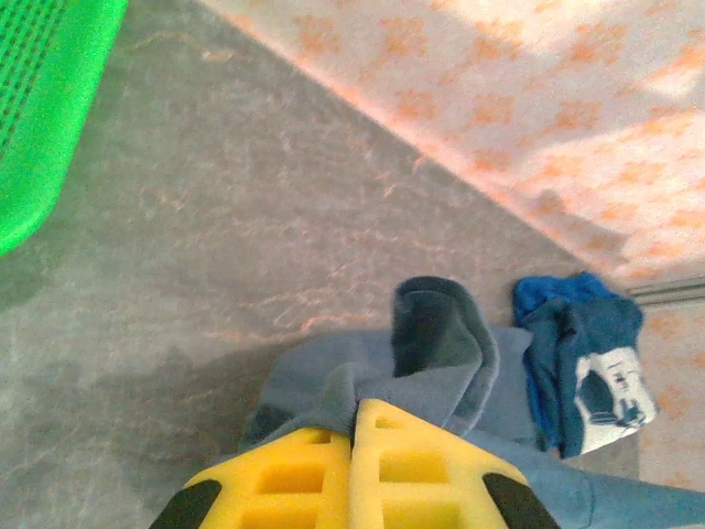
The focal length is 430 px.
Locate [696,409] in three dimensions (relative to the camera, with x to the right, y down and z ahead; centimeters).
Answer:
(58.0, 23.9, 71.3)

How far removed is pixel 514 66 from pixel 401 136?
0.157 meters

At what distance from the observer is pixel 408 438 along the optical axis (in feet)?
0.230

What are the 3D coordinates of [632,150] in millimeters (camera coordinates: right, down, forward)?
(352, -142, 528)

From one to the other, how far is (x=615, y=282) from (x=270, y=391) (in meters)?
0.728

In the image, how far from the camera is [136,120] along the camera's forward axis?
0.381 metres

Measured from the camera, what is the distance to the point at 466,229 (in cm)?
59.3

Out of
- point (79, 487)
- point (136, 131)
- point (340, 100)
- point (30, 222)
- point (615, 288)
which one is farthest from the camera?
point (615, 288)

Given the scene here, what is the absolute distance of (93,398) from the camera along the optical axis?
0.320 meters

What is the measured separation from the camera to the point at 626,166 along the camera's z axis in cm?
55.5

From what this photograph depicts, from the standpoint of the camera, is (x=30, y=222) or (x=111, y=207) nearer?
(x=30, y=222)

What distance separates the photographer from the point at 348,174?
500 millimetres

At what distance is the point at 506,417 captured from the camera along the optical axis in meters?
0.547

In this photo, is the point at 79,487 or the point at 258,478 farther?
the point at 79,487

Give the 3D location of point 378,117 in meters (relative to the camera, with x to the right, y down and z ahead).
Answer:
(0.039, -0.186, 0.544)

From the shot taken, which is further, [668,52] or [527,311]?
[527,311]

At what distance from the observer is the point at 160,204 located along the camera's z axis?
1.235 feet

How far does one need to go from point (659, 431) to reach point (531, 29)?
707 millimetres

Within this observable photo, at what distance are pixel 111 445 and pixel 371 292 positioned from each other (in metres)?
0.280

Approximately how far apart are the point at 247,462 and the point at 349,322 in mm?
392

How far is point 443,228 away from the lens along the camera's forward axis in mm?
568

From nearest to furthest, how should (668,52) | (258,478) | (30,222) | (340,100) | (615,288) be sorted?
(258,478)
(30,222)
(668,52)
(340,100)
(615,288)

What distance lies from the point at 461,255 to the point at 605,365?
0.896ft
